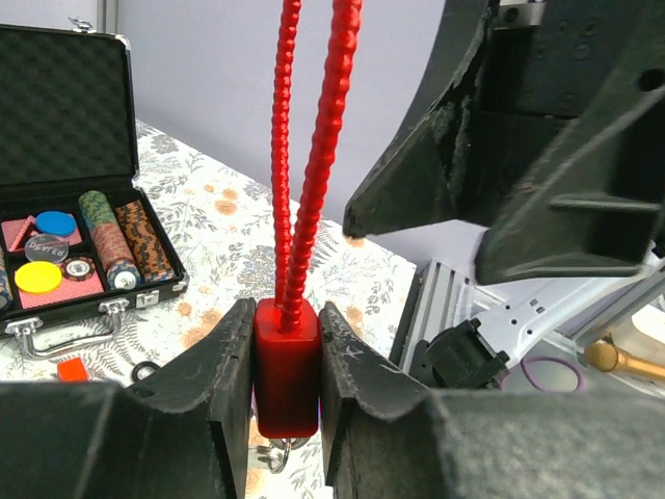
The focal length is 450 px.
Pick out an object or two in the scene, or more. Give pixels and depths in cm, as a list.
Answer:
- lock [288,384]: 11.6 cm

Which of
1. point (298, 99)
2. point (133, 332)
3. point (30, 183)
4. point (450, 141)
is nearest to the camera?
point (450, 141)

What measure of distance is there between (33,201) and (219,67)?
393 millimetres

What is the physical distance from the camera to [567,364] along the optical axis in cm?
78.1

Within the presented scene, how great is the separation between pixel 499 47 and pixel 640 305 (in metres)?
0.76

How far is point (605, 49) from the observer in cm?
16.5

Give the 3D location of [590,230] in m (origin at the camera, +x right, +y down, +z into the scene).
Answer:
(0.089, -0.007, 0.163)

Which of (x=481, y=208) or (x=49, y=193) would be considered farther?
(x=49, y=193)

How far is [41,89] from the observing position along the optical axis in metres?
0.56

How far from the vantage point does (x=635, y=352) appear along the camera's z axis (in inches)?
33.45

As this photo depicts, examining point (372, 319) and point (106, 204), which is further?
point (372, 319)

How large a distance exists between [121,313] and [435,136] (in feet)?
1.52

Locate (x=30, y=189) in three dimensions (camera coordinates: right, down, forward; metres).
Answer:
(-0.421, -0.084, 0.583)

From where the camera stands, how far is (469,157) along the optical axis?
0.20 metres

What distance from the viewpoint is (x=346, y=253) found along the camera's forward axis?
2.599 ft

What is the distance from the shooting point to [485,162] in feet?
0.67

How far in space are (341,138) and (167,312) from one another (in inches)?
16.75

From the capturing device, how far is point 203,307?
0.60 metres
